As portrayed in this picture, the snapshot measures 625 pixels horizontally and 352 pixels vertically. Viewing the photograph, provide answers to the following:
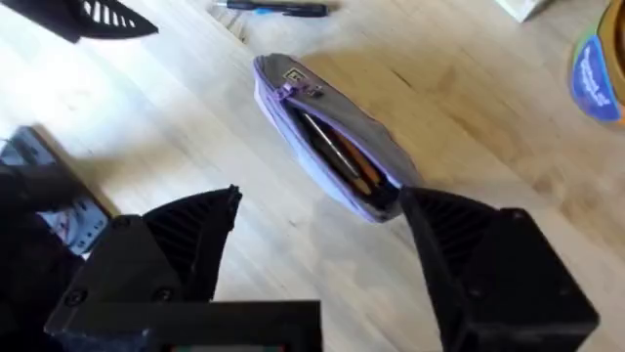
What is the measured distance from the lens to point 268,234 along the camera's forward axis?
43.8cm

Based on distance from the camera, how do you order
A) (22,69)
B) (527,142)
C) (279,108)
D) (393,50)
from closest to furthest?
(279,108) < (527,142) < (393,50) < (22,69)

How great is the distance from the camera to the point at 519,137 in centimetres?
38.9

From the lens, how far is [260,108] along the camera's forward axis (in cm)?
44.1

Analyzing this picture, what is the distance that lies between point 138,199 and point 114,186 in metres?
0.041

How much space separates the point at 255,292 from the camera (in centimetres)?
43.9

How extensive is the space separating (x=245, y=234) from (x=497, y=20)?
1.260 ft

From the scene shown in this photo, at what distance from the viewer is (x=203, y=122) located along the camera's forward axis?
463mm

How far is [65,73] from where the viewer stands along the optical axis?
1.677 ft

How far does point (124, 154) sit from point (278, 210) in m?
0.230

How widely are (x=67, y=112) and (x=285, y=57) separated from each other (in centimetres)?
34.1

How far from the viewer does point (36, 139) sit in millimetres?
503

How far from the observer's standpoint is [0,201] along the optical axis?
0.400 m

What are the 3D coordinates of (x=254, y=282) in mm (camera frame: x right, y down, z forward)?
(-77, 137, 440)

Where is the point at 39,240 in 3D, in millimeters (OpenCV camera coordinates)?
(-375, 94, 483)

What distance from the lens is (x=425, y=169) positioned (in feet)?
1.332

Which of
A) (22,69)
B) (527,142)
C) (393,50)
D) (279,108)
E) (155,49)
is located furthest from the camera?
(22,69)

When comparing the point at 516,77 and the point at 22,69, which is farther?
the point at 22,69

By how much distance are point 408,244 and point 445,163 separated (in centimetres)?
10.1

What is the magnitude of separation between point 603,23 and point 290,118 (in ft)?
0.923

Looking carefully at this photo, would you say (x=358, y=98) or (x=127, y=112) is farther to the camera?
(x=127, y=112)

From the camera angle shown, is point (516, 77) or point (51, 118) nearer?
point (516, 77)

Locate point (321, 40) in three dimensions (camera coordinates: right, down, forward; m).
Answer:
(0.006, -0.160, 0.437)
